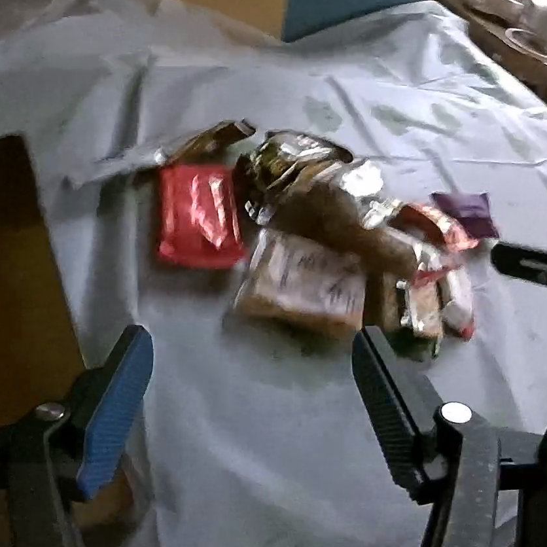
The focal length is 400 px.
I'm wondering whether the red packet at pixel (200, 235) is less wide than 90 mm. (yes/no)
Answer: Yes
